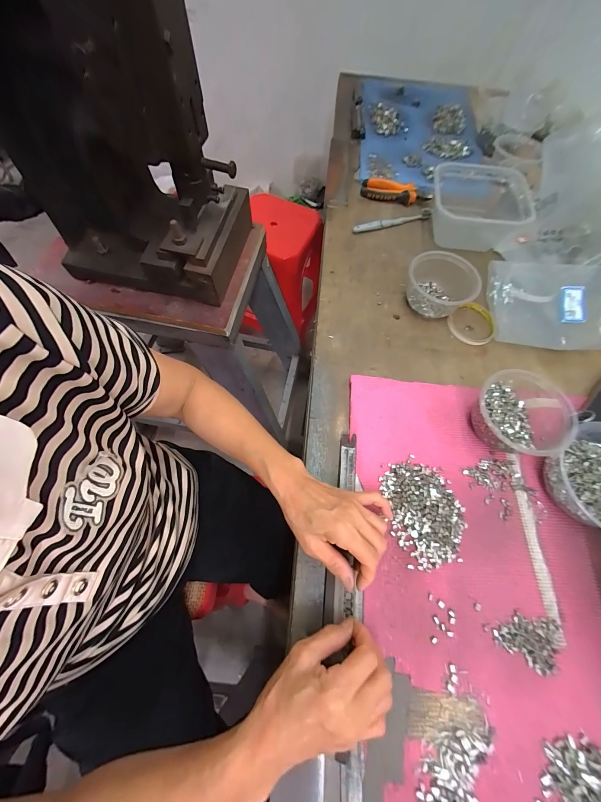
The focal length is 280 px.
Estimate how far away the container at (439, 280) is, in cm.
49.6
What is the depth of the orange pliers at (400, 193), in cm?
62.1
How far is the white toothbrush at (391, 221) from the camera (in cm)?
59.7
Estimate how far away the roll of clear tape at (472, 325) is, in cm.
49.6
